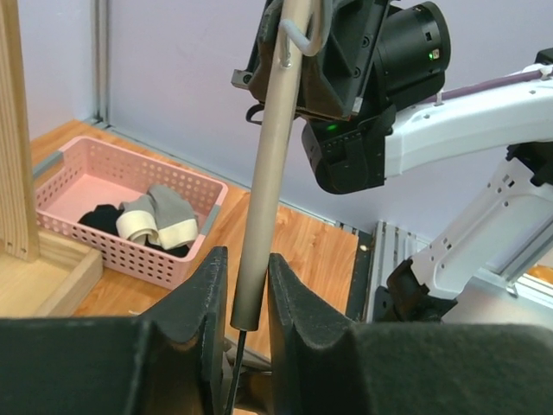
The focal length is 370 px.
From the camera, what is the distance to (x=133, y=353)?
3.3cm

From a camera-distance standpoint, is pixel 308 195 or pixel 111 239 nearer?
pixel 111 239

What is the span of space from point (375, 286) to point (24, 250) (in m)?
0.59

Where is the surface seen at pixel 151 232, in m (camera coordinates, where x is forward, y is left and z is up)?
(0.542, 0.185, -0.036)

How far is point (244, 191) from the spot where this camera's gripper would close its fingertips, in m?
0.67

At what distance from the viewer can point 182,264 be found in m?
0.52

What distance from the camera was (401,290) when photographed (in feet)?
1.76

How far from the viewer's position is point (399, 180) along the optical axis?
0.82 m

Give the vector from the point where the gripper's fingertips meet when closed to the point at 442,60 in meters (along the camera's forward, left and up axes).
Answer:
(0.141, -0.136, 0.132)

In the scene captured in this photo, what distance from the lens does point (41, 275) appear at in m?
0.52

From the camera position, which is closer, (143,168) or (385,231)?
(143,168)

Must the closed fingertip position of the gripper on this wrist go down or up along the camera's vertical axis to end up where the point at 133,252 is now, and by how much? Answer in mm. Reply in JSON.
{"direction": "down", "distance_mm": 44}

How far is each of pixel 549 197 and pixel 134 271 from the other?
532mm

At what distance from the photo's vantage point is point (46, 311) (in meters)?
0.43

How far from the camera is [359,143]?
316 millimetres

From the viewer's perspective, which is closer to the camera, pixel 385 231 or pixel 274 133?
pixel 274 133

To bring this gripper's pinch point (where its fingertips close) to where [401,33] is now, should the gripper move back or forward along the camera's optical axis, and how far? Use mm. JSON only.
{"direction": "forward", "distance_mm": 131}

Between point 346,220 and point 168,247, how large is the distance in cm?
47.1

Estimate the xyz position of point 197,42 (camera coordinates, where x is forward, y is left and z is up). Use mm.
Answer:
(771, 166, 344)

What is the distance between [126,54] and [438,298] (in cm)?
79.5

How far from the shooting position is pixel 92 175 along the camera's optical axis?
0.71 metres

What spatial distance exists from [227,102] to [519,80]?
59.1 cm

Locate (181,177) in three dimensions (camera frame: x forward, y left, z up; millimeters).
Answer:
(679, 175, 55)

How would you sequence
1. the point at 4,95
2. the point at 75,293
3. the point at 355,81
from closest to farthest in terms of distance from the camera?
the point at 355,81
the point at 4,95
the point at 75,293

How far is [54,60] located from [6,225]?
0.40 m

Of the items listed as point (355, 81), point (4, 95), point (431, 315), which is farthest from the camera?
point (431, 315)

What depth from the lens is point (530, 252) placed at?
784mm
